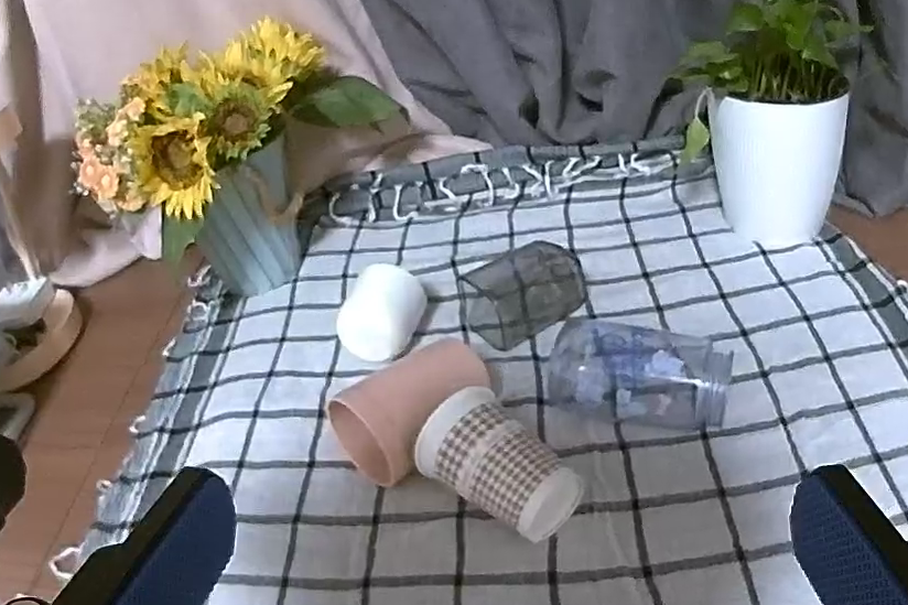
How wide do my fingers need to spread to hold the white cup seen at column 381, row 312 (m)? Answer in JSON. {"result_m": 0.064}
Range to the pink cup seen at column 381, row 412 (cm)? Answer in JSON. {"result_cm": 43.2}
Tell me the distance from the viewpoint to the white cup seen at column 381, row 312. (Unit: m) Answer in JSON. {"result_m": 0.556}
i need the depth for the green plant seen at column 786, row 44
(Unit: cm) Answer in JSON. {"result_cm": 53.5}
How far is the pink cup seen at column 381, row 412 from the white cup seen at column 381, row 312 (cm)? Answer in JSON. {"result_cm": 14.0}
